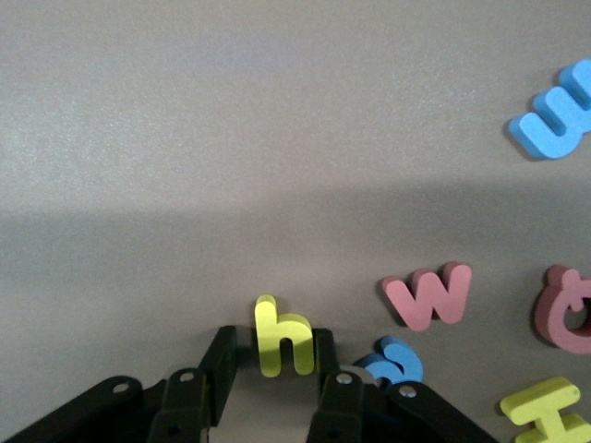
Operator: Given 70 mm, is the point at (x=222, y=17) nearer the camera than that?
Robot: no
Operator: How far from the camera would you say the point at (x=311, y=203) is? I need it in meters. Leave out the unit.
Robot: 0.148
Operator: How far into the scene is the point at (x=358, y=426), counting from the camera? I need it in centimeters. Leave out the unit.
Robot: 8.8
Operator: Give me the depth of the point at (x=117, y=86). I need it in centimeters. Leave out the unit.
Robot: 14.1
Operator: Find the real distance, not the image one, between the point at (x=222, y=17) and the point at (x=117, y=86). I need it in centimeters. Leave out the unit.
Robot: 4.9
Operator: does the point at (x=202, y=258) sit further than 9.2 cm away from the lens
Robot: yes
